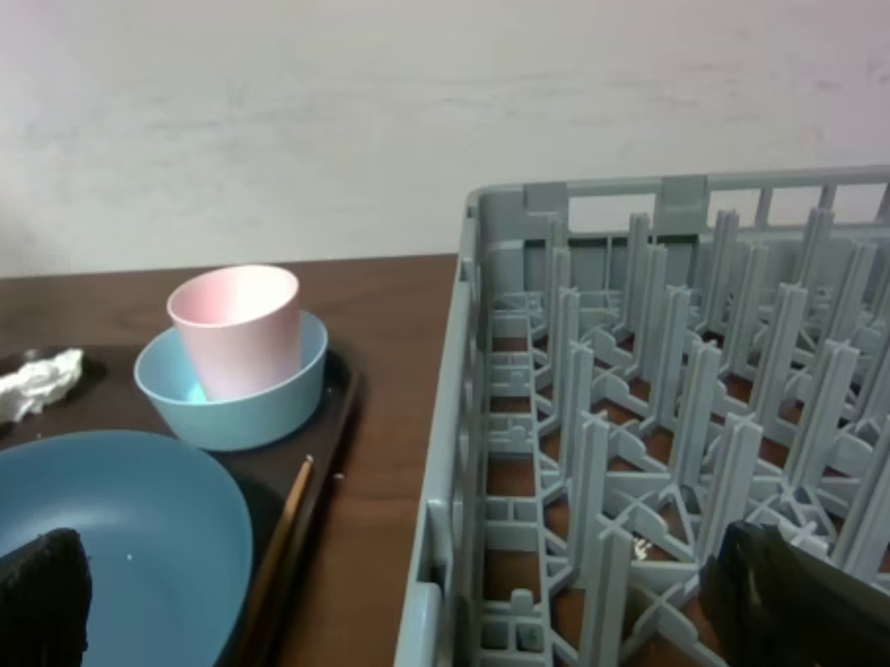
Operator: Relative to the light blue bowl seen at <230, 424>, is steering to the left a move away from or toward it?
Robot: toward
Operator: Splitting the image down the middle and listing items per half, on which half's list, left or right, does the light blue bowl seen at <230, 424> appear?
Robot: left
